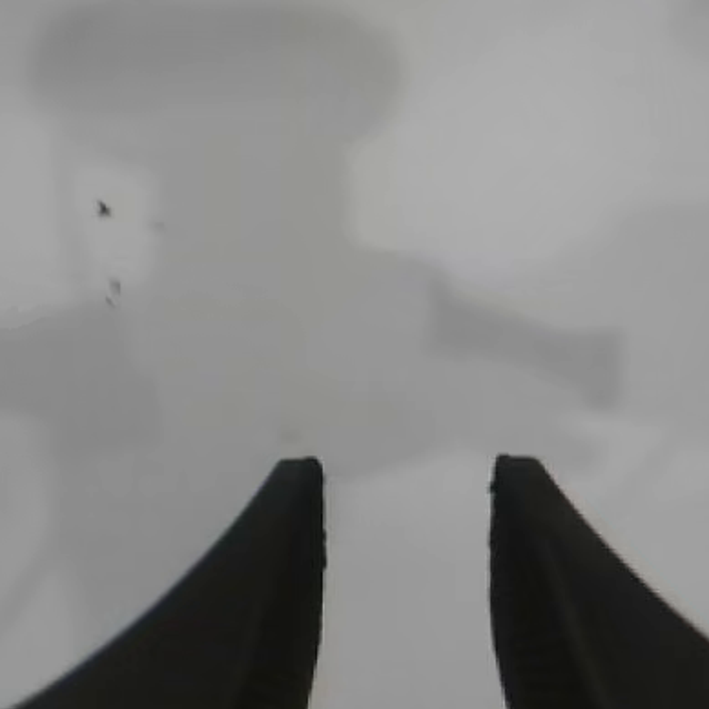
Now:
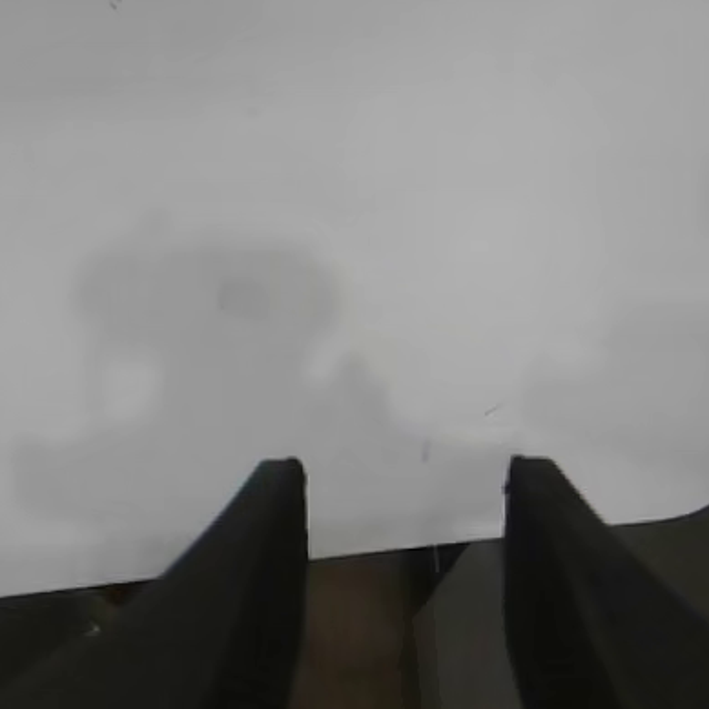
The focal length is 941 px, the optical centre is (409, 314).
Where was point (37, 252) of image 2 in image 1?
[44, 615]
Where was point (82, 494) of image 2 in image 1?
out of view
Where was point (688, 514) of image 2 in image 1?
out of view
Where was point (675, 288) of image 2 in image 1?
out of view
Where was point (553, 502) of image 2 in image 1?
on the gripper
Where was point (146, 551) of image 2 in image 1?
out of view
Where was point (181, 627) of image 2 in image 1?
on the gripper
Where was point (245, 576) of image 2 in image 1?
on the gripper
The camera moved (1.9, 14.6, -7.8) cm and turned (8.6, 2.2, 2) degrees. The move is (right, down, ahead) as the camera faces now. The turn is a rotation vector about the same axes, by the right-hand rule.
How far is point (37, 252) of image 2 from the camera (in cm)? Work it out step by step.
In image 1: (44, 615)
Lens distortion: small
Without the rotation = (44, 615) rotated by (-8.6, -2.2, -2) degrees = (-9, 801)
Disparity in y = 801 - 252 = 549 px
Pixels from centre = 801 - 314 = 487 px
Depth = (focal length * move down - pixels from centre * move ahead) / disparity = (941 * 14.6 - 487 * (-7.8)) / 549 = (13738.6 - (-3798.6)) / 549 = 17537.2 / 549 = 31.9 cm
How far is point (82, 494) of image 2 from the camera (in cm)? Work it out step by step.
In image 1: out of view, so can't triangulate
Depth by eye: about 32.2 cm
